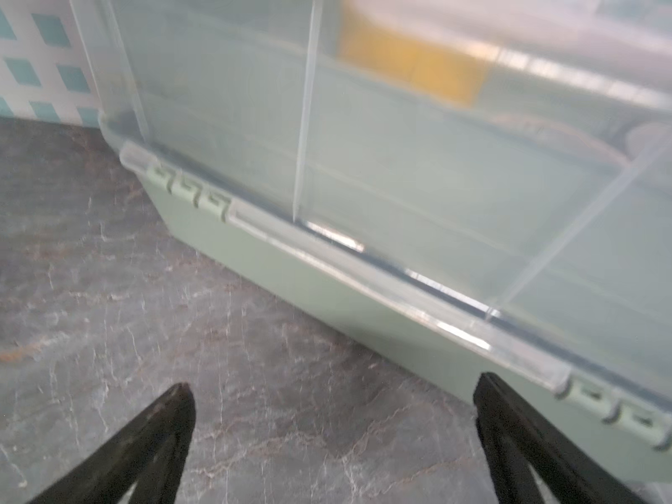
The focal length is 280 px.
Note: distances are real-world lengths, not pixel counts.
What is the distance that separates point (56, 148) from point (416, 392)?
47.3 cm

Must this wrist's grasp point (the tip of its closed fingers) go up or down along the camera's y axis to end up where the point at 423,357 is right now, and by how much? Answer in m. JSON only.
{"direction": "down", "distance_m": 0.020}

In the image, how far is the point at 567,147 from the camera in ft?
0.325

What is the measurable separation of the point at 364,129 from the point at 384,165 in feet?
0.058

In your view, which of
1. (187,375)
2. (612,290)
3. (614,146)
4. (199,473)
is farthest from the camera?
(187,375)

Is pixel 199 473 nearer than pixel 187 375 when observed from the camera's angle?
Yes

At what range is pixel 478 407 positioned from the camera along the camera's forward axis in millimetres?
96

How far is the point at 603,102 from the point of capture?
89mm

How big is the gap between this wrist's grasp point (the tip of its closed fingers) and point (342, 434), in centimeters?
12.7

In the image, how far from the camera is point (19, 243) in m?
0.249

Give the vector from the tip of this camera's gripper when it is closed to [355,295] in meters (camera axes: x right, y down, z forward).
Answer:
(0.014, -0.023, 0.082)

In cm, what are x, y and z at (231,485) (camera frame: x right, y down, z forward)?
(-6.5, 13.4, 17.6)

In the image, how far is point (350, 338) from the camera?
0.802ft

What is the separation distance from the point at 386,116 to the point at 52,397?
26.5 centimetres

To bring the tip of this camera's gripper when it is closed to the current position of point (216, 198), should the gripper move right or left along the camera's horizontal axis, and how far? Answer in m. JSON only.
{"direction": "left", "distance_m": 0.069}

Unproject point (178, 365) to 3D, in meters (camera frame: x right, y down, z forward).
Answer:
(-0.118, 0.079, 0.210)

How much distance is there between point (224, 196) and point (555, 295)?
6.96 inches

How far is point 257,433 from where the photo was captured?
19.4 centimetres

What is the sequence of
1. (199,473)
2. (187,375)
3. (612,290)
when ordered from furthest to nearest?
(187,375), (199,473), (612,290)

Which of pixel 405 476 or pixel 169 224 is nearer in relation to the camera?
pixel 405 476

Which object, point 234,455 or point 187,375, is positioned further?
point 187,375

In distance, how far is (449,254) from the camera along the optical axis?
14.2 cm

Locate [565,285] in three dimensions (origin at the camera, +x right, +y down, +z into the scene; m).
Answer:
(0.102, 0.014, 0.128)

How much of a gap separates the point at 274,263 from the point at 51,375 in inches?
6.73

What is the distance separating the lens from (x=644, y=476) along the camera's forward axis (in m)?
0.172

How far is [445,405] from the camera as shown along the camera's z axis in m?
0.225

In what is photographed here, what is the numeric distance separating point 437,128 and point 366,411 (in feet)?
0.613
